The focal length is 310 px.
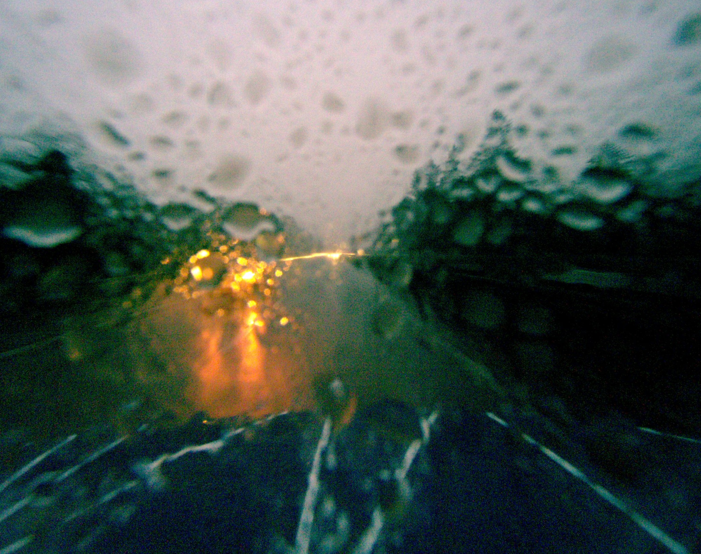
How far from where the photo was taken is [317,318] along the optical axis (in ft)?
25.4

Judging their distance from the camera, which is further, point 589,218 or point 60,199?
point 589,218

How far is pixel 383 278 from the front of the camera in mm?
15882

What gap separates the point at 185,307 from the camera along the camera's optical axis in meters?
10.2

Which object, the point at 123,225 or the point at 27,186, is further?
the point at 123,225

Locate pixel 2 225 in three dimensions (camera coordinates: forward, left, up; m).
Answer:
(25.29, 30.80, 4.56)

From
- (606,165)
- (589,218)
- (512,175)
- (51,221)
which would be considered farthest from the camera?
(606,165)

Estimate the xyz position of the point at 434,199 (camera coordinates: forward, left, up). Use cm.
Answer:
(7995, -2135, 2005)

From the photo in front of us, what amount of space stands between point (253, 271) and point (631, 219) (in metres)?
36.8

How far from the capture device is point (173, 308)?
9.99 m

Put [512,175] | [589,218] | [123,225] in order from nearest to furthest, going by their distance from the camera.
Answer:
[589,218] < [123,225] < [512,175]

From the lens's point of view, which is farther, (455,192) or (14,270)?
(455,192)

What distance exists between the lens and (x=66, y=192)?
95.5 feet

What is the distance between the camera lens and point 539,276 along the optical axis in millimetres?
6339

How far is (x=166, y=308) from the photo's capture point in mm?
10227

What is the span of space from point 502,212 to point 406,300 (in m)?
54.0

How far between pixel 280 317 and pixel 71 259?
33.5 m

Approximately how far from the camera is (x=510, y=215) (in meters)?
56.5

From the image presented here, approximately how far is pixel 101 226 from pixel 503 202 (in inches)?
2297

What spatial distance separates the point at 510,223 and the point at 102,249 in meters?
62.8

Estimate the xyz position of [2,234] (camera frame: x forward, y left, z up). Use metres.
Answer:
(25.13, 30.48, 3.66)

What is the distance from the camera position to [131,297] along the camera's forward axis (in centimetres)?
1340

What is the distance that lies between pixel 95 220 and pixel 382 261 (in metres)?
29.2
